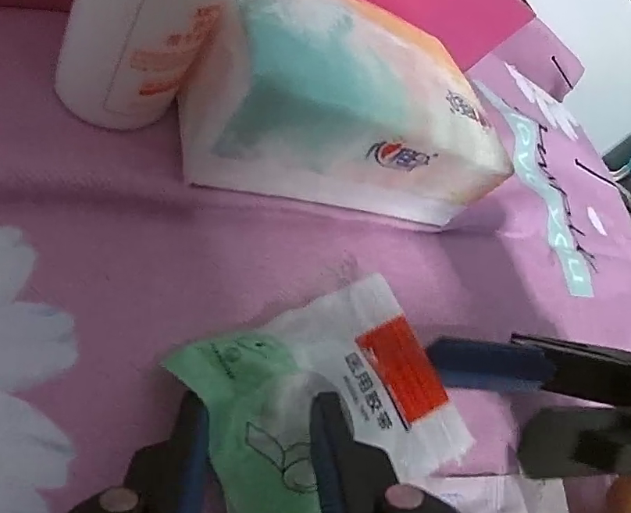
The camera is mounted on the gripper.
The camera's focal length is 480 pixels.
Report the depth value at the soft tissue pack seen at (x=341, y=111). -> Looking through the camera, the soft tissue pack seen at (x=341, y=111) is about 133 millimeters away.
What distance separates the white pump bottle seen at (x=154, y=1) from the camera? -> From where the picture was taken, the white pump bottle seen at (x=154, y=1) is about 109 millimeters away.
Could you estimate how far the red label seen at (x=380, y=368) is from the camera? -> The red label seen at (x=380, y=368) appears at a camera distance of 150 millimeters.
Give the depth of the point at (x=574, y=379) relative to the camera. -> Seen from the camera, the point at (x=574, y=379) lies at a depth of 174 millimeters.
